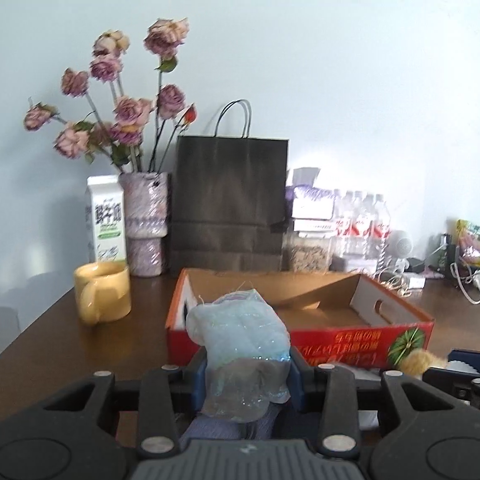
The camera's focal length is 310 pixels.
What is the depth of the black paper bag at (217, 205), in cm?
69.1
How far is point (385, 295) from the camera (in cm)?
47.2
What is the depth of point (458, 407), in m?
0.066
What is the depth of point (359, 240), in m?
0.791
